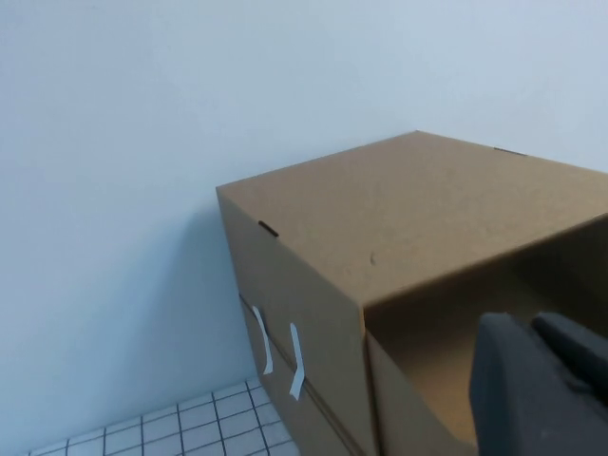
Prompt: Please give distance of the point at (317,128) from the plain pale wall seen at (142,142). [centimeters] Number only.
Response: 19.5

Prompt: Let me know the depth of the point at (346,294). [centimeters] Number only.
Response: 38.8

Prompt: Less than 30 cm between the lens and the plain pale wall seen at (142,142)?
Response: no

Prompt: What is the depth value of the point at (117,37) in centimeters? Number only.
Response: 58.0

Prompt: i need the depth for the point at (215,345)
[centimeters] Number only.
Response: 74.4

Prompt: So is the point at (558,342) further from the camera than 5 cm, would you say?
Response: yes

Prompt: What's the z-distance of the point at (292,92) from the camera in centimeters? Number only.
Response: 64.4

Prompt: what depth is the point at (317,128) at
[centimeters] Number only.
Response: 66.8

